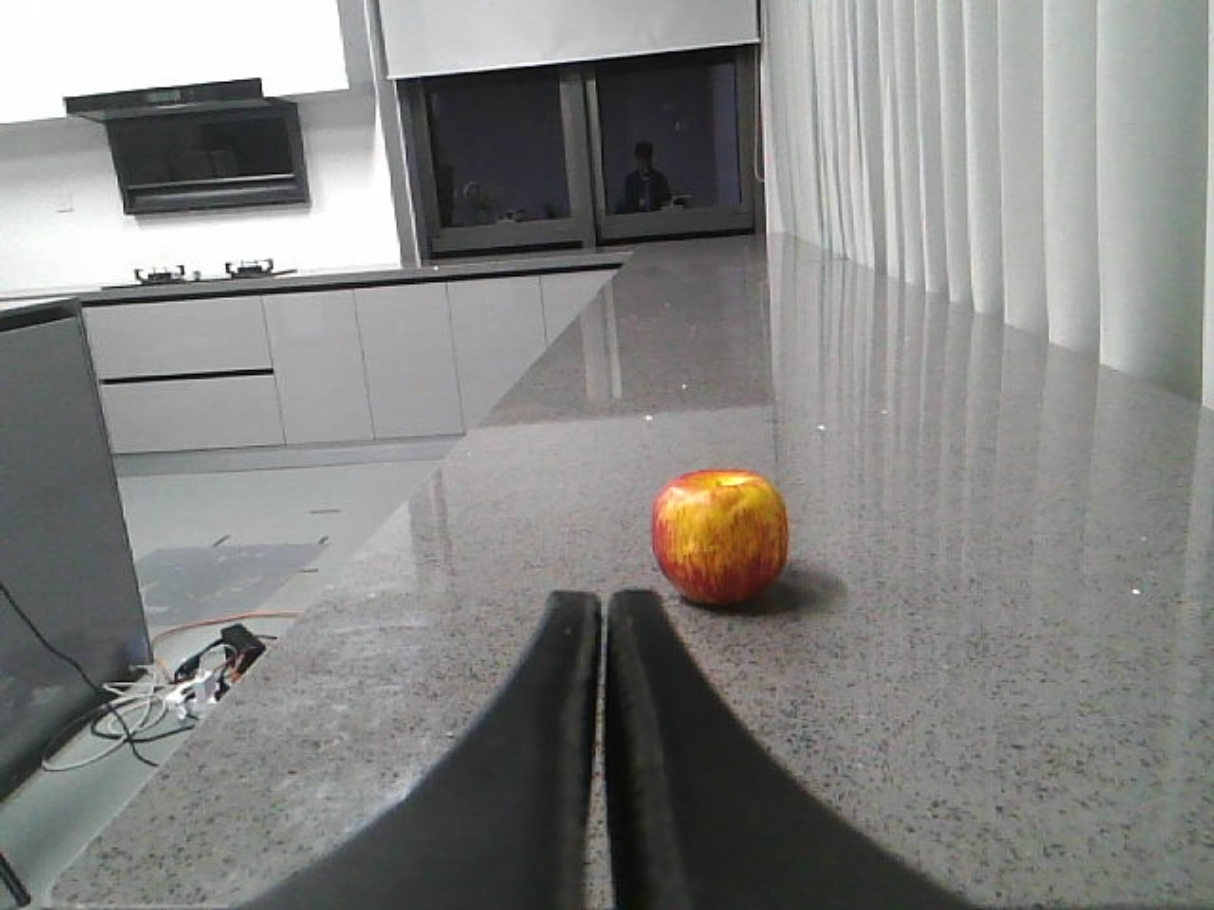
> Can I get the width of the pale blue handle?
This image doesn't seem to have a pale blue handle in it.
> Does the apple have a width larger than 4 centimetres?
yes
